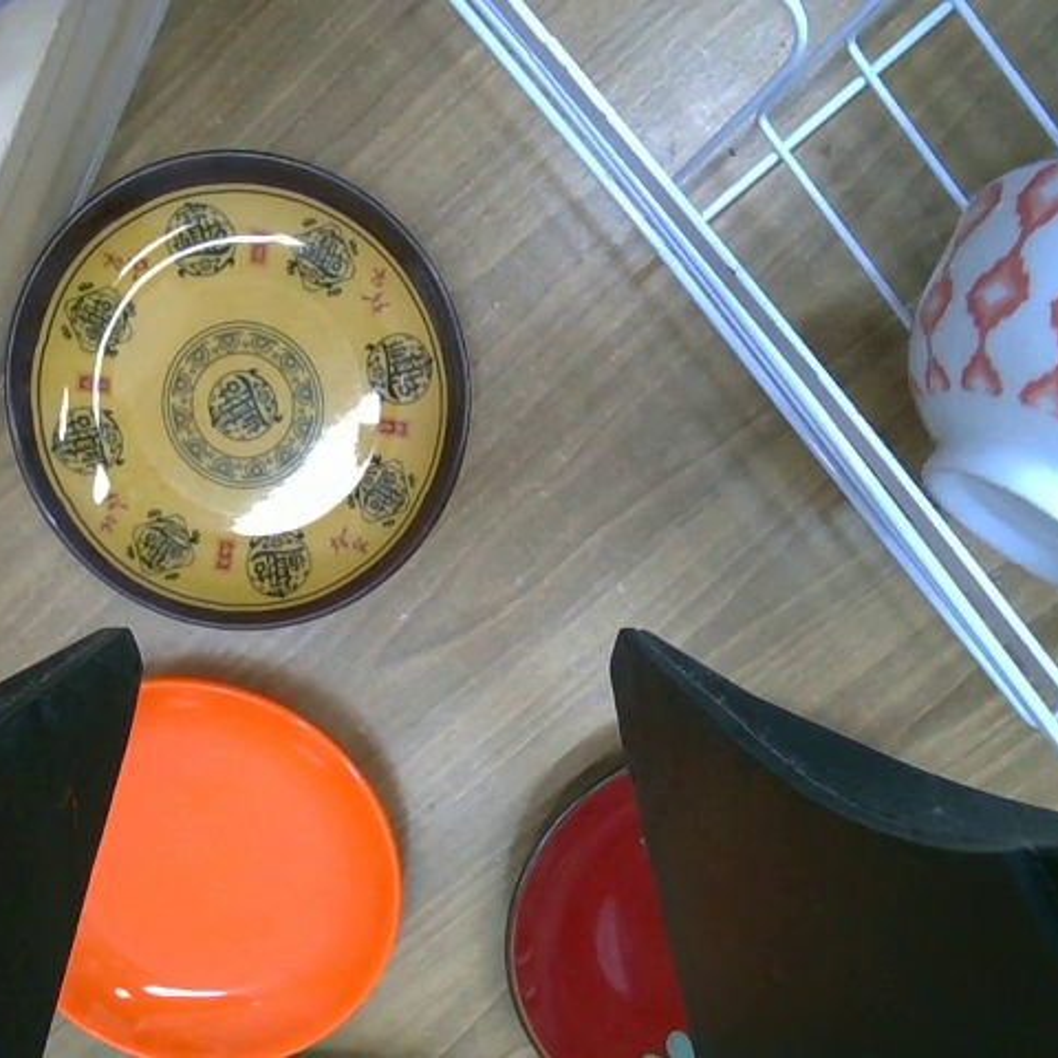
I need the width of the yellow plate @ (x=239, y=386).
About 5.9 inches.
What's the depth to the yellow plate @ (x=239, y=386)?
11.3 inches from the camera.
